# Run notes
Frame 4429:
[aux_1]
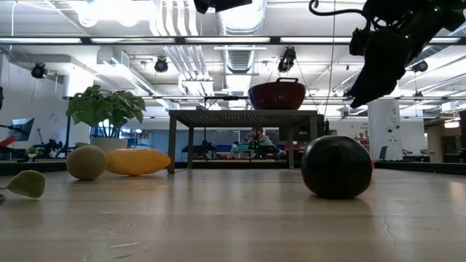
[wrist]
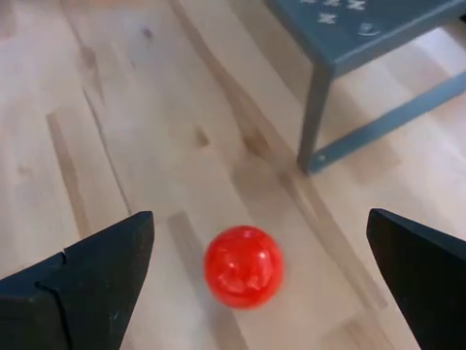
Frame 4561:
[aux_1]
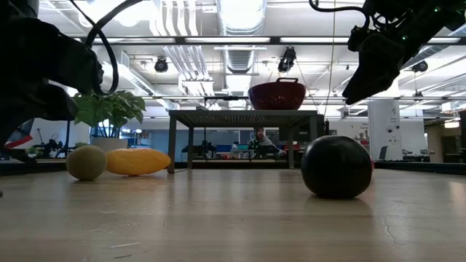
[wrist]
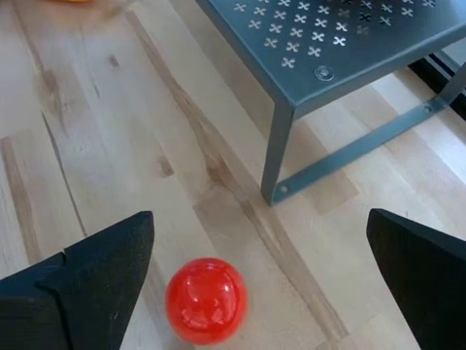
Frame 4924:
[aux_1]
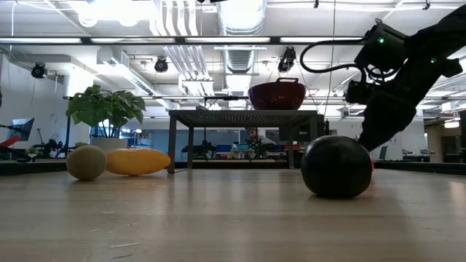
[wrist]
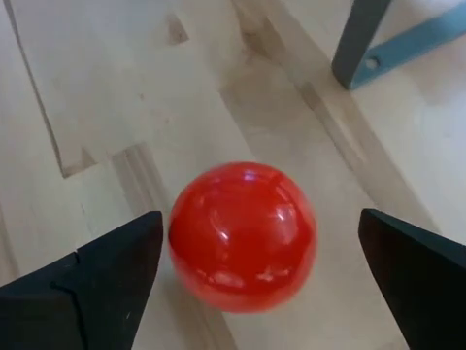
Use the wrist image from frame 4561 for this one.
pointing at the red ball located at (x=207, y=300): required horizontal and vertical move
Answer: Left: 1.2 in / down: 3.4 in
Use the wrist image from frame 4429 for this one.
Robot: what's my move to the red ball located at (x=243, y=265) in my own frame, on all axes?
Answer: Left: 0.3 in / down: 2.7 in / forward: 2.7 in
